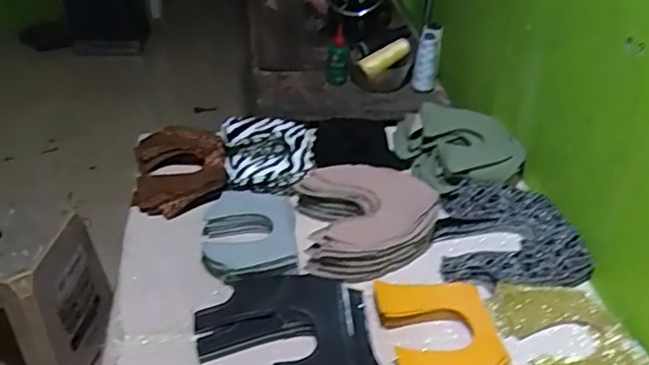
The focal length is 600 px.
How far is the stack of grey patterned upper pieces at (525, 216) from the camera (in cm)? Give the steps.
Edge pixels: (433, 241), (590, 257)
True span ≈ 21.4 cm
Span in pixels = √((590 - 433)² + (257 - 241)²) = 158 px
Depth = focal length × true span / span in pixels = 600 × 21.4 / 158 = 81.3 cm
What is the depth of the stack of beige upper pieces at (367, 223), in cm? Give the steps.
Edge pixels: (296, 210), (438, 210)
True span ≈ 19.5 cm
Span in pixels = 438 - 296 = 142 px
Depth = focal length × true span / span in pixels = 600 × 19.5 / 142 = 82.4 cm
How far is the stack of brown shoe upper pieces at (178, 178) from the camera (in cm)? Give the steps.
Edge pixels: (136, 179), (225, 178)
True span ≈ 13.8 cm
Span in pixels = √((225 - 136)² + (179 - 178)²) = 89 px
Depth = focal length × true span / span in pixels = 600 × 13.8 / 89 = 93.0 cm
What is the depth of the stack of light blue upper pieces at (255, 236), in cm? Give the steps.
Edge pixels: (201, 236), (295, 236)
True span ≈ 12.6 cm
Span in pixels = 295 - 201 = 94 px
Depth = focal length × true span / span in pixels = 600 × 12.6 / 94 = 80.4 cm
